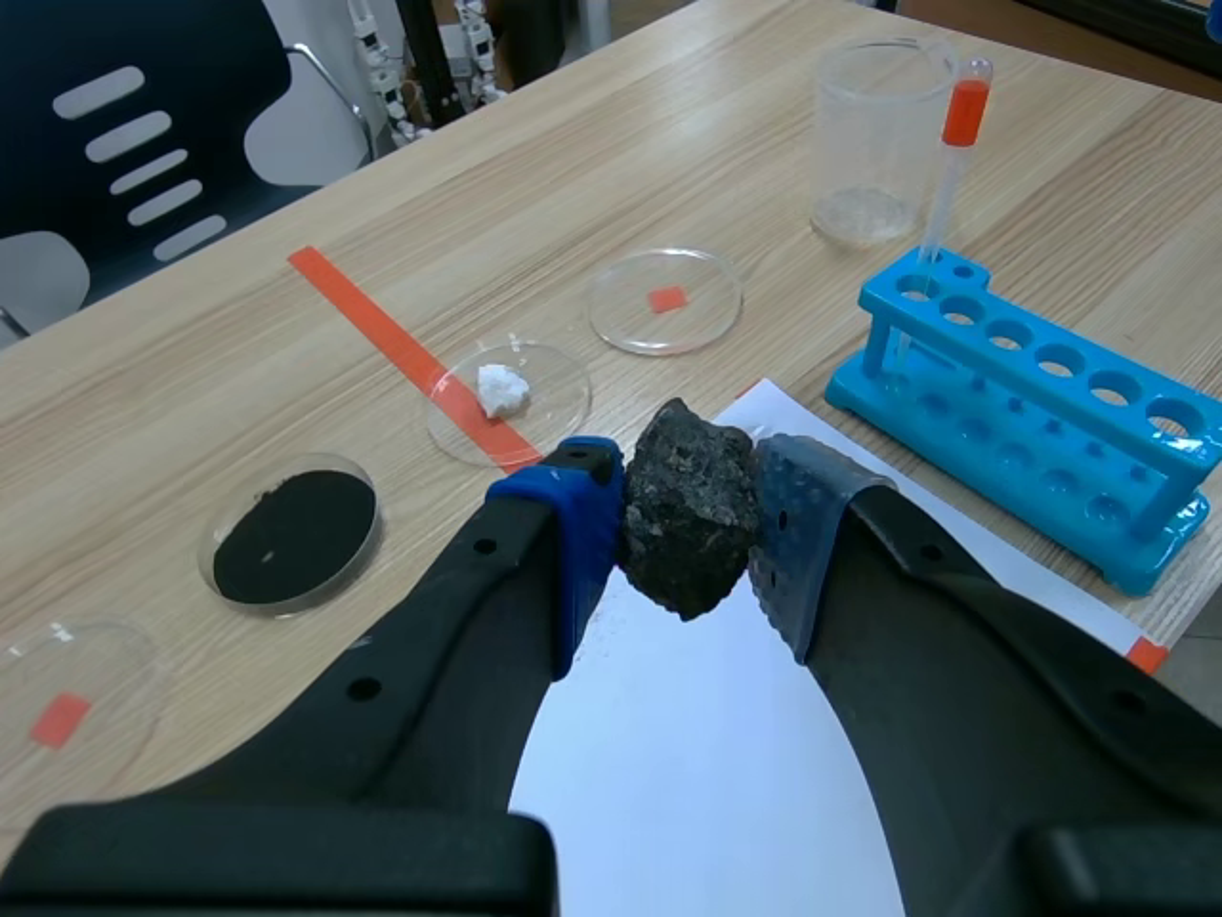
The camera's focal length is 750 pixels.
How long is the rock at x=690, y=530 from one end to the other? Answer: roughly 37 mm
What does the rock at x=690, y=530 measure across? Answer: roughly 26 mm
